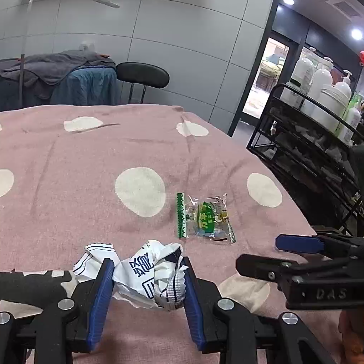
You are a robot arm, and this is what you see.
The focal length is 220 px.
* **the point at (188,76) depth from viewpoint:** 1.228 m
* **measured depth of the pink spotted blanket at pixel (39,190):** 0.211 m
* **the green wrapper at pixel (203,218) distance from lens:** 0.285 m
